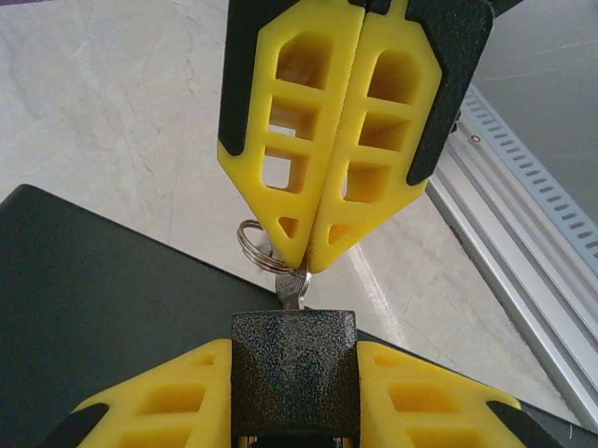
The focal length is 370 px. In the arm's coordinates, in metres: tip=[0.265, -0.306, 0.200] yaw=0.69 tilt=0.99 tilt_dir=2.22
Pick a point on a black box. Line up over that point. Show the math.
Black box: pixel (294, 378)
Spot straight below the gripper: (296, 363)
Error right in the image ≈ -0.001 m
Error up in the image ≈ -0.006 m
Image right, in the arm's axes = (cos(yaw), sin(yaw)) = (cos(0.69), sin(0.69)) = (0.771, 0.637)
Image up, in the arm's axes = (-sin(yaw), cos(yaw)) = (-0.637, 0.771)
Move = error right * image right + error up * image up = -0.001 * (0.771, 0.637) + (-0.006) * (-0.637, 0.771) = (0.003, -0.005) m
Goal = tip + move = (0.265, -0.306) + (0.003, -0.005) = (0.268, -0.311) m
Length of the move = sqrt(0.003^2 + (-0.005)^2) = 0.006 m
Already lined up (within 0.02 m)? 0.006 < 0.02, so yes
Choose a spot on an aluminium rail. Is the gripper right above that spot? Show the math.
Aluminium rail: pixel (523, 234)
Spot straight below the gripper: (296, 363)
Error right in the image ≈ 0.228 m
Error up in the image ≈ 0.148 m
Image right, in the arm's axes = (cos(yaw), sin(yaw)) = (cos(0.69), sin(0.69)) = (0.771, 0.637)
Image up, in the arm's axes = (-sin(yaw), cos(yaw)) = (-0.637, 0.771)
Move = error right * image right + error up * image up = 0.228 * (0.771, 0.637) + 0.148 * (-0.637, 0.771) = (0.082, 0.259) m
Goal = tip + move = (0.265, -0.306) + (0.082, 0.259) = (0.347, -0.047) m
Length of the move = sqrt(0.082^2 + 0.259^2) = 0.272 m
Lined up (within 0.02 m)? 0.272 >= 0.02, so no
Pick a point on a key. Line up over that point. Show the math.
Key: pixel (294, 285)
Spot straight below the gripper: (296, 363)
Error right in the image ≈ 0.000 m
Error up in the image ≈ 0.022 m
Image right, in the arm's axes = (cos(yaw), sin(yaw)) = (cos(0.69), sin(0.69)) = (0.771, 0.637)
Image up, in the arm's axes = (-sin(yaw), cos(yaw)) = (-0.637, 0.771)
Move = error right * image right + error up * image up = 0.000 * (0.771, 0.637) + 0.022 * (-0.637, 0.771) = (-0.014, 0.017) m
Goal = tip + move = (0.265, -0.306) + (-0.014, 0.017) = (0.251, -0.289) m
Length of the move = sqrt((-0.014)^2 + 0.017^2) = 0.022 m
Already lined up (within 0.02 m)? 0.022 >= 0.02, so no
